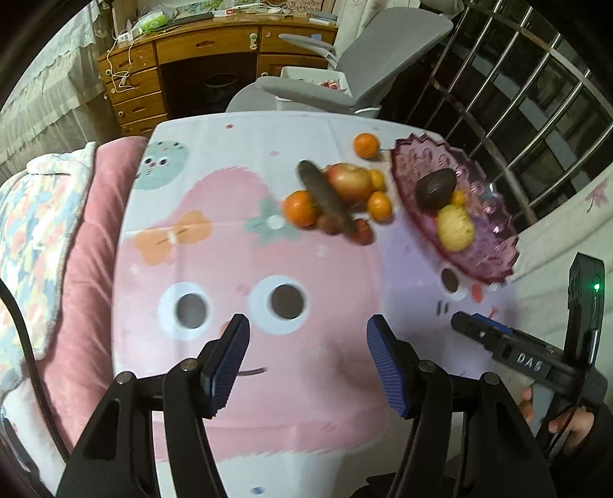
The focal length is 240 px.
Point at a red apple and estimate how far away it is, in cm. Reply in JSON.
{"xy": [348, 181], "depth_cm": 28.1}
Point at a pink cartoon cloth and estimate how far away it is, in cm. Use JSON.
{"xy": [249, 268], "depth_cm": 27.4}
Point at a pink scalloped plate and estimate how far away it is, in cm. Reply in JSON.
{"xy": [494, 245], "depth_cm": 31.3}
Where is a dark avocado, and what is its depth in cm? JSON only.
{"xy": [436, 188], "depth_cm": 30.0}
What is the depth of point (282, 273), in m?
0.278
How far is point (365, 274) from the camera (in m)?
0.295
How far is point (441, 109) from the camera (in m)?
0.589
